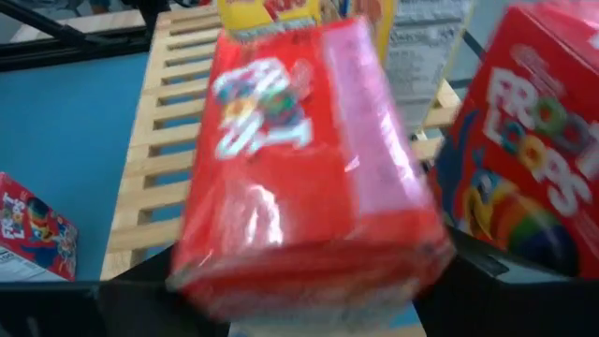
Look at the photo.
How far left or right should I steer the arm to line up with the red cereal box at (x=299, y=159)?
Left 1.0cm.
Let me know the depth of the red cereal box.
6.5cm.
